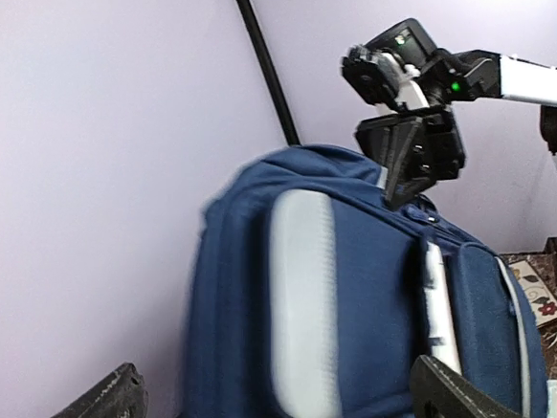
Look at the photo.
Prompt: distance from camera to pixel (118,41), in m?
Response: approx. 0.569 m

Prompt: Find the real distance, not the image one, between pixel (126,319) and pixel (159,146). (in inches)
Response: approx. 14.1 in

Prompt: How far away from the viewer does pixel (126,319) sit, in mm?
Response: approx. 565 mm

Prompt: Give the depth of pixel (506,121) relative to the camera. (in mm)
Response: approx. 652 mm

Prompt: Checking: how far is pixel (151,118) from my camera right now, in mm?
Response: approx. 641 mm

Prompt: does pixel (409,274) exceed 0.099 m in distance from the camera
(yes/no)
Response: yes

